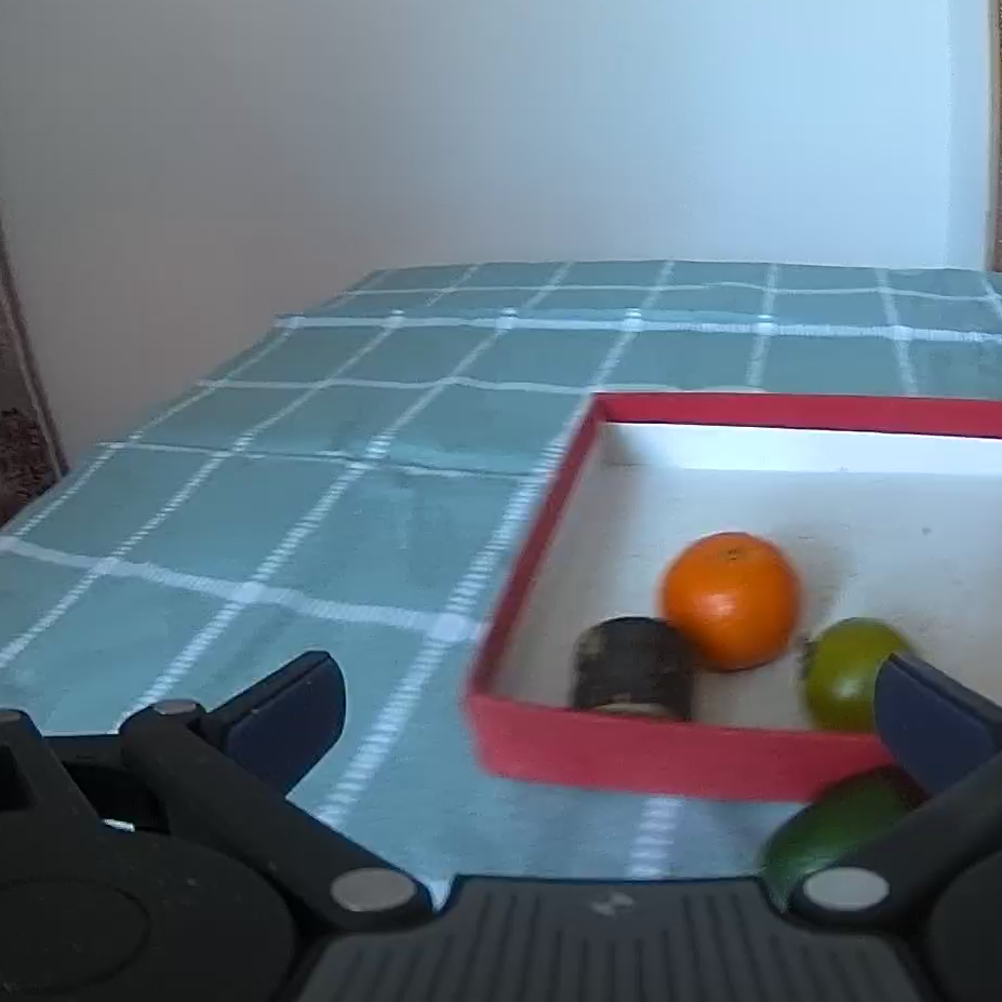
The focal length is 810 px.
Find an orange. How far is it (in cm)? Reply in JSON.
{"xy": [731, 590], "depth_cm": 22.8}
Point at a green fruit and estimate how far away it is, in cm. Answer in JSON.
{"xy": [839, 668], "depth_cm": 20.1}
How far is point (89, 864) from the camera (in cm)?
5.5
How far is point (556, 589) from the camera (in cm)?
27.6
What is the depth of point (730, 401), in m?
0.343
